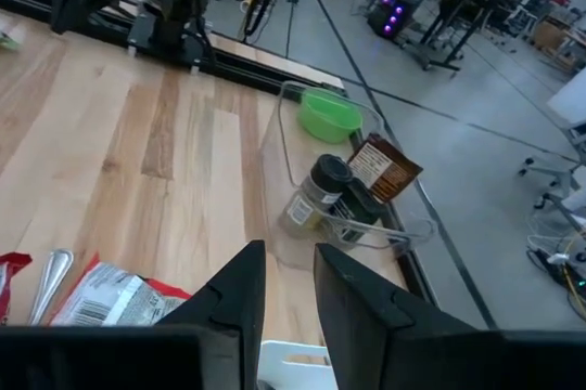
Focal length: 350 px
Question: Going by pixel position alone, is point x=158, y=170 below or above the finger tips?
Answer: Above

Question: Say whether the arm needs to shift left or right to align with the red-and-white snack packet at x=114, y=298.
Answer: Left

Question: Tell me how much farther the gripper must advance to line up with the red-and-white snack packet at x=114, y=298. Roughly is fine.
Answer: Roughly 5 inches

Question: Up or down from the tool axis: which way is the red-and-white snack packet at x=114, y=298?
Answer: Down

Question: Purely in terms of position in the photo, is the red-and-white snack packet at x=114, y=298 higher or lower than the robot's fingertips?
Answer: Lower

